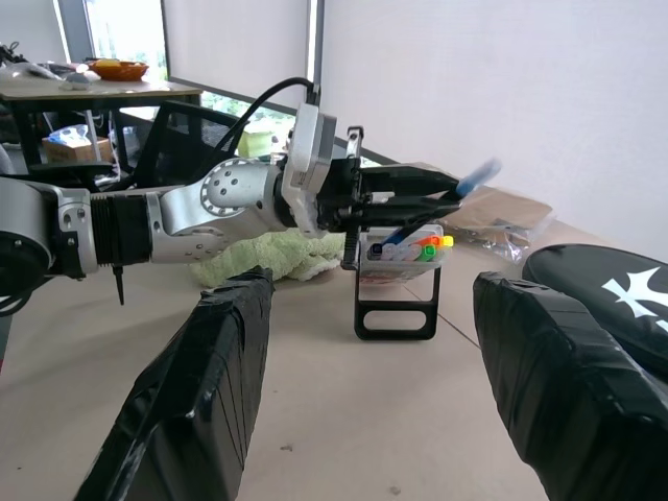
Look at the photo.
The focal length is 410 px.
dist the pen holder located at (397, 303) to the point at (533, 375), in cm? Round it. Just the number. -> 28
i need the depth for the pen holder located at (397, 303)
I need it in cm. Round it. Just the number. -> 35
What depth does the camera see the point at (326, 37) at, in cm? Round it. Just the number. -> 120
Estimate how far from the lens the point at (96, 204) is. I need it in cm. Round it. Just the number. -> 30
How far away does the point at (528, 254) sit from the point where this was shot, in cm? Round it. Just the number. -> 51
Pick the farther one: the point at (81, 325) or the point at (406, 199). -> point at (81, 325)
